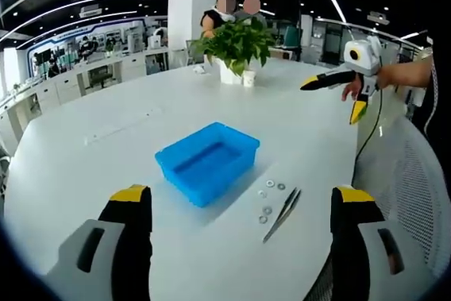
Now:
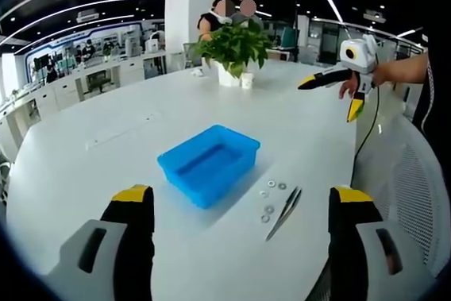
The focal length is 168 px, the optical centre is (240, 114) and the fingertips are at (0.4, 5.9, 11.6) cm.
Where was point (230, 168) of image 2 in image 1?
[229, 167]
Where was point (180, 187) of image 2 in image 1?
[178, 186]
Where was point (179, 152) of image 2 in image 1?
[177, 150]
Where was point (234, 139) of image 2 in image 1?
[234, 137]
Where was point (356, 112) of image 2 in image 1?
[359, 114]
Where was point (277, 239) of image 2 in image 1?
[275, 240]
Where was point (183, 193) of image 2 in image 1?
[181, 191]
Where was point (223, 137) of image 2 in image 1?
[222, 135]
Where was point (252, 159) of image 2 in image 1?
[251, 158]
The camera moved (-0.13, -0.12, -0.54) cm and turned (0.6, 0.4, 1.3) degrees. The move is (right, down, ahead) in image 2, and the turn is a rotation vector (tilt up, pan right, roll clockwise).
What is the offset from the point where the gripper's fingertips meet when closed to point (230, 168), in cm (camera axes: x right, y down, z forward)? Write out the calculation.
In image 1: (229, 167)
Lens distortion: small
Corrected for the turn = (229, 167) rotated by (-0.6, -0.4, -1.3) degrees = (229, 169)
Disparity in x = 229 - 230 = -1 px, too small to triangulate
Depth by eye: about 26.1 cm
Right of the camera: about -1.6 cm
Down from the camera: about 8.8 cm
Offset = (right, down, depth) - fingertips = (-1.6, 8.8, 26.1) - (0.4, 5.9, 11.6) = (-2.0, 2.9, 14.5) cm
If I closed now, would that point be between the fingertips? no
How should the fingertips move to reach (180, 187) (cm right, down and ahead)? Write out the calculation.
In image 1: (178, 186)
Lens distortion: too large to triangulate
Depth by eye: about 24.1 cm
Right of the camera: about -9.7 cm
Down from the camera: about 11.9 cm
Offset = (right, down, depth) - fingertips = (-9.7, 11.9, 24.1) - (0.4, 5.9, 11.6) = (-10.1, 6.0, 12.5) cm
If I closed now, would that point be between the fingertips? no
